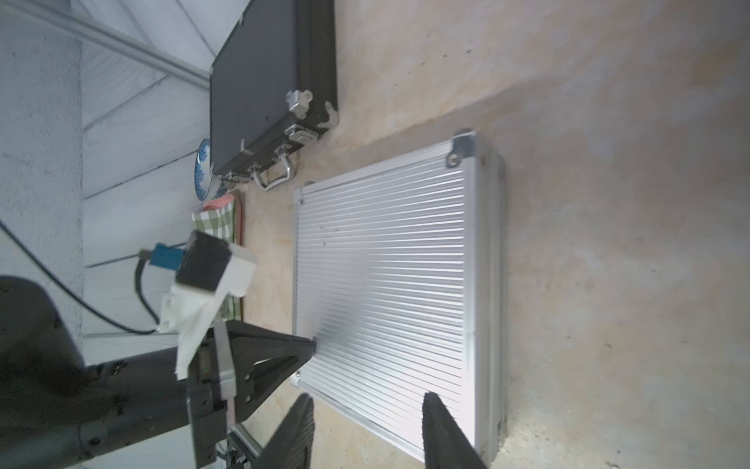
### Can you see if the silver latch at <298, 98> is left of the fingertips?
Yep.

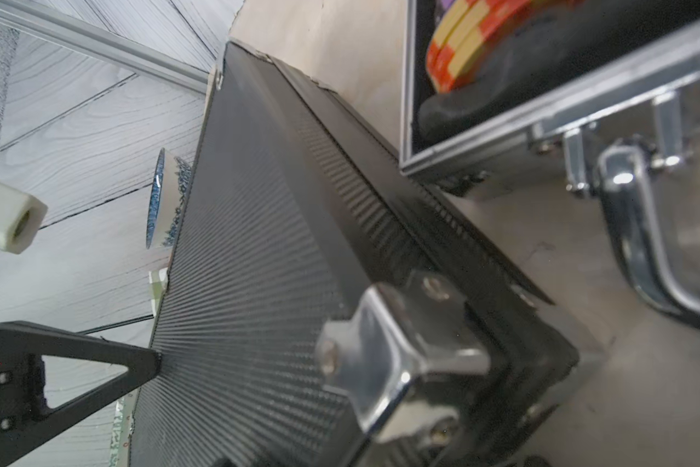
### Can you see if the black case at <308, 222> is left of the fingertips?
Yep.

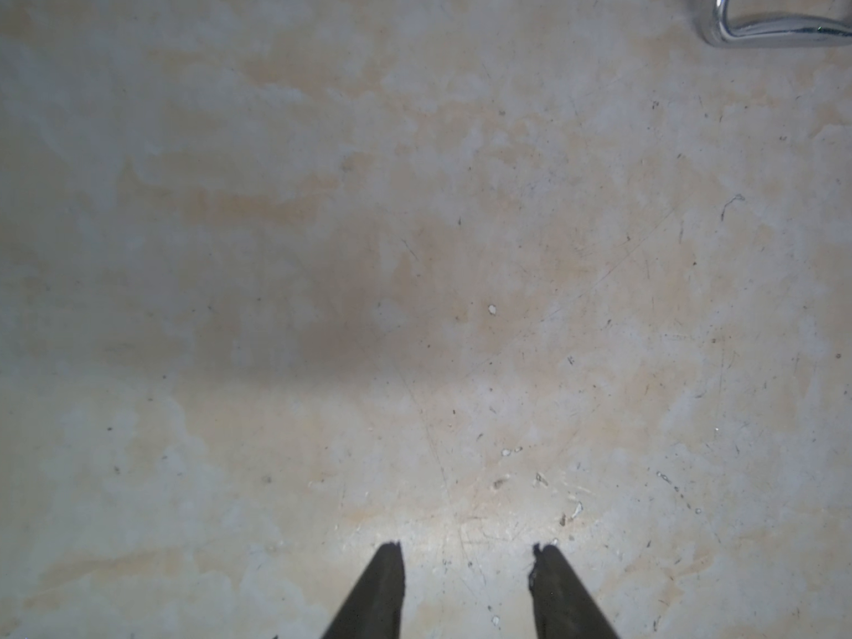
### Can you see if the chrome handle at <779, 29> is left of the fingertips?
Nope.

